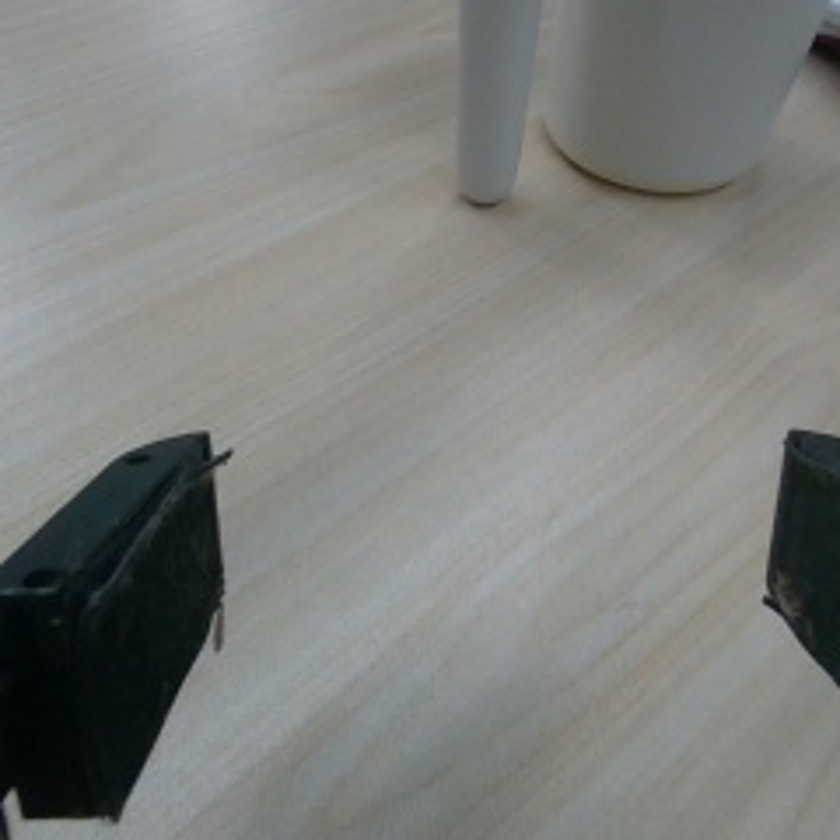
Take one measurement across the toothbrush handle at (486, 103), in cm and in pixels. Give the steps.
Real size ≈ 1.7 cm
Endpoints: (460, 103), (526, 103)
Apparent size = 526 − 460 = 66 px
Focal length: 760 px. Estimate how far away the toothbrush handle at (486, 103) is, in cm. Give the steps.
Distance = focal length × real size / apparent size = 760 × 1.7 / 66 = 19.6 cm
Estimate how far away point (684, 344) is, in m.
0.191
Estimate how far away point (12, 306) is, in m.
0.189
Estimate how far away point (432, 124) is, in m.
0.250
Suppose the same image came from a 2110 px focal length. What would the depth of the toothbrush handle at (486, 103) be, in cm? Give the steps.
Distance = focal length × real size / apparent size = 2110 × 1.7 / 66 = 54.3 cm
